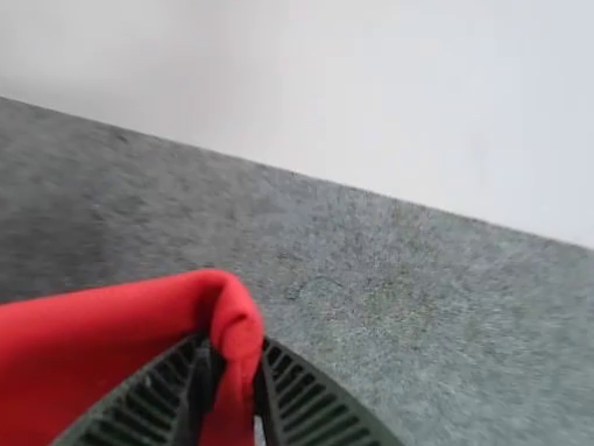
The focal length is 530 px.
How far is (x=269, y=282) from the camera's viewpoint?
33.8cm

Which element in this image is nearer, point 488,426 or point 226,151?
point 488,426

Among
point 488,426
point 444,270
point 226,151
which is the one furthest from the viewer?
point 226,151

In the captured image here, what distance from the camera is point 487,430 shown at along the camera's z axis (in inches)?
11.66

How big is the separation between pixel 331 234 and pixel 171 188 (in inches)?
4.65

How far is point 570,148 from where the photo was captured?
14.14 inches

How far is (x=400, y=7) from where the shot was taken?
1.072 ft

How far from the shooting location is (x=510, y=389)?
1.019 ft

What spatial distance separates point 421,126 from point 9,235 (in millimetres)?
294

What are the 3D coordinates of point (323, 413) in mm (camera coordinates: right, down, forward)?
(5, 35, 97)

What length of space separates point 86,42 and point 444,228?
0.988ft

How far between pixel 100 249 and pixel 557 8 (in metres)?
0.304

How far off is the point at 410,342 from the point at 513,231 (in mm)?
117

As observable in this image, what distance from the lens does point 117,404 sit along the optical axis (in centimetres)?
9.4

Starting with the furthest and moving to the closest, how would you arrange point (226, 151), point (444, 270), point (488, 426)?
point (226, 151)
point (444, 270)
point (488, 426)

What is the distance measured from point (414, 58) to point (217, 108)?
0.510ft

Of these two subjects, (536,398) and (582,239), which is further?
(582,239)

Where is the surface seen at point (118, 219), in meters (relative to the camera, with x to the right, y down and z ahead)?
(-0.122, -0.002, 0.358)

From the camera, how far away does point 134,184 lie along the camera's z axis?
375 mm

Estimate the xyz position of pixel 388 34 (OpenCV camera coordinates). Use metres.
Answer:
(0.058, -0.120, 0.344)

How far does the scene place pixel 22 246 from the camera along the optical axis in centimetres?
34.3

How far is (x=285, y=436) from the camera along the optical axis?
0.307 feet

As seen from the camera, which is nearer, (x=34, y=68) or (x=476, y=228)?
(x=476, y=228)
